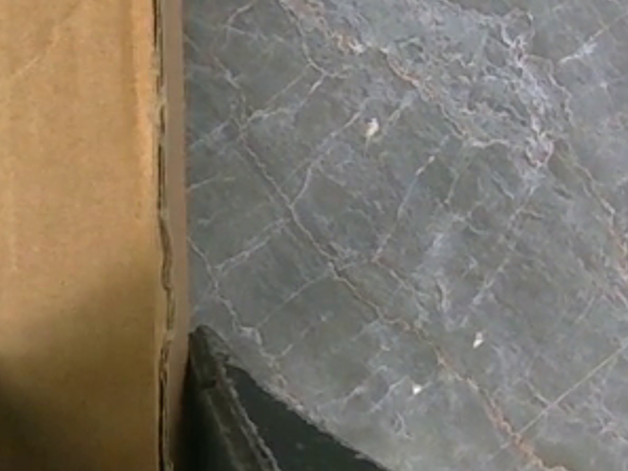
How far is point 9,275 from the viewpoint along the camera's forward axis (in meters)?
0.120

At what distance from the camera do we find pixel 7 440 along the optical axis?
122 millimetres

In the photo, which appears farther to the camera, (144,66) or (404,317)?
(404,317)

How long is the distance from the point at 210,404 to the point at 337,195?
0.167 meters

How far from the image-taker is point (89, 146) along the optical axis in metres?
0.120

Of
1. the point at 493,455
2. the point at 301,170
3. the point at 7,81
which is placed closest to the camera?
the point at 7,81

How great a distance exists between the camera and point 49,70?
11.8 centimetres

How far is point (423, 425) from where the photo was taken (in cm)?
29.4

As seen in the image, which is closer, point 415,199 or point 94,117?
point 94,117

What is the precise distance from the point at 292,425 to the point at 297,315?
0.575 feet

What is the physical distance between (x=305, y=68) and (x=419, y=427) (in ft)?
0.376

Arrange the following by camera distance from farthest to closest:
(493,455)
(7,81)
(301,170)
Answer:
1. (493,455)
2. (301,170)
3. (7,81)

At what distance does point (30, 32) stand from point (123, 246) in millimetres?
31

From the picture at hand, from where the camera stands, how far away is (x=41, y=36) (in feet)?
0.385

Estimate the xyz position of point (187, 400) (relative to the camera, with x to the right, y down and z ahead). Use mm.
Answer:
(-19, 24, 133)

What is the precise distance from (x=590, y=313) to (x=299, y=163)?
105 mm

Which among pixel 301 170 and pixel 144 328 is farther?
pixel 301 170

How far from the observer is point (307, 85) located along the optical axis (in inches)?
10.62

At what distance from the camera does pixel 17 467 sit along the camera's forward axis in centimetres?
12.3

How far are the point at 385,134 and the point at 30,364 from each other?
0.574ft

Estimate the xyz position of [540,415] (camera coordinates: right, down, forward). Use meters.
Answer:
(0.067, 0.056, 0.306)

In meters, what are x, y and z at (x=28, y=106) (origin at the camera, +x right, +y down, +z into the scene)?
(-0.038, -0.017, 0.118)

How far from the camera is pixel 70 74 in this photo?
0.118 meters
